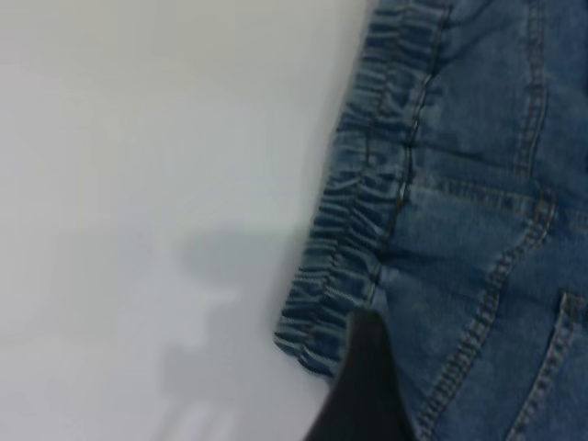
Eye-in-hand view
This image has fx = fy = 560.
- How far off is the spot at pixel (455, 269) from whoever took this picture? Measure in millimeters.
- Looks like 306 mm.
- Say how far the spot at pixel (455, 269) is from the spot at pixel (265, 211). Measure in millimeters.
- I get 109 mm.
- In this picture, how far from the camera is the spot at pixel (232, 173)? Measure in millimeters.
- About 320 mm from the camera.
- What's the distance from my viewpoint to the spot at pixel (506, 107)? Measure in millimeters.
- It's 317 mm away.
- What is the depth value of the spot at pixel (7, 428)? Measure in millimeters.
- Around 301 mm.
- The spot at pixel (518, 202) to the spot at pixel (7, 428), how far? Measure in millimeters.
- About 295 mm.
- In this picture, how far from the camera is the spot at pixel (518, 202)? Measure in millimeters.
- Looks like 297 mm.
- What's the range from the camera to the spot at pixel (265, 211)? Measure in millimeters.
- The depth is 319 mm.
